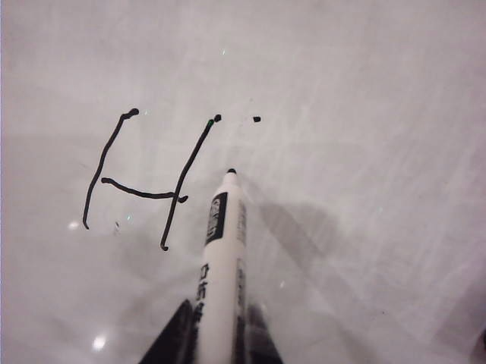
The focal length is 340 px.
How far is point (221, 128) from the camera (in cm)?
17.0
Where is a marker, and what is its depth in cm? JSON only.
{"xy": [218, 318], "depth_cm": 9.1}
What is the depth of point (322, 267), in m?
0.180
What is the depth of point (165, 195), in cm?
19.0
